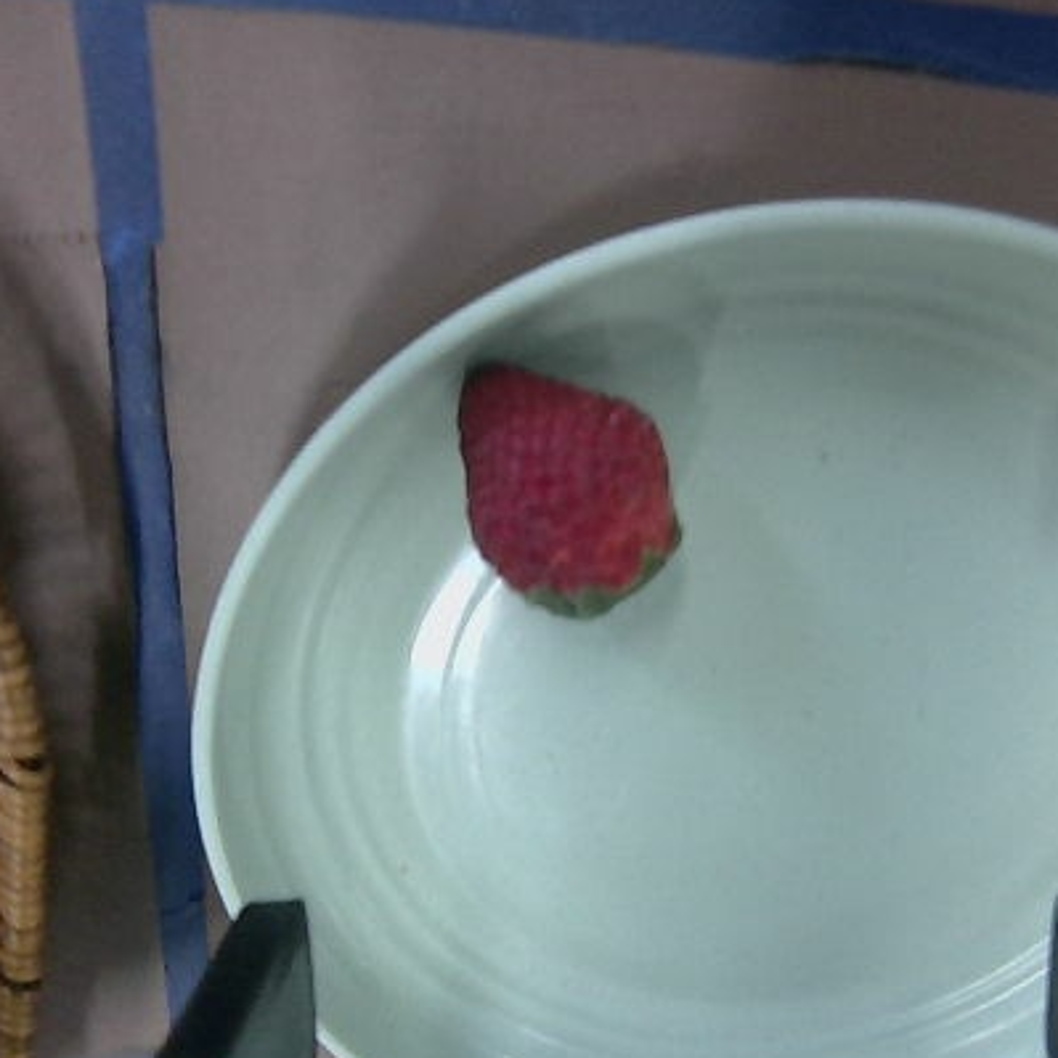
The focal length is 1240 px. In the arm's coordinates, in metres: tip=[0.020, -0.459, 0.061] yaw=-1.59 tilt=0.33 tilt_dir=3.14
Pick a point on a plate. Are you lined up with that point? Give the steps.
Plate: pixel (682, 879)
Going straight down, the gripper lands at: (658, 655)
Offset right in the image ≈ 0.005 m
Offset up in the image ≈ -0.050 m
Image right, in the arm's axes = (cos(yaw), sin(yaw)) = (cos(-1.59), sin(-1.59)) = (-0.019, -1.000)
Image up, in the arm's axes = (-sin(yaw), cos(yaw)) = (1.000, -0.019)
Move = offset right × image right + offset up × image up = 0.005 × (-0.019, -1.000) + (-0.050) × (1.000, -0.019) = (-0.050, -0.004) m
Target = tip + move = (0.020, -0.459) + (-0.050, -0.004) = (-0.030, -0.463) m
Distance to move = √((-0.050)² + (-0.004)²) = 0.050 m
Lined up (within 0.02 m)? 0.050 ≥ 0.02, so no
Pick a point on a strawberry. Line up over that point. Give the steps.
Strawberry: pixel (571, 505)
Going straight down, the gripper lands at: (658, 655)
Offset right in the image ≈ -0.014 m
Offset up in the image ≈ 0.041 m
Image right, in the arm's axes = (cos(yaw), sin(yaw)) = (cos(-1.59), sin(-1.59)) = (-0.019, -1.000)
Image up, in the arm's axes = (-sin(yaw), cos(yaw)) = (1.000, -0.019)
Move = offset right × image right + offset up × image up = -0.014 × (-0.019, -1.000) + 0.041 × (1.000, -0.019) = (0.041, 0.013) m
Target = tip + move = (0.020, -0.459) + (0.041, 0.013) = (0.061, -0.446) m
Distance to move = √(0.041² + 0.013²) = 0.043 m
Lined up already (within 0.02 m)? 0.043 ≥ 0.02, so no
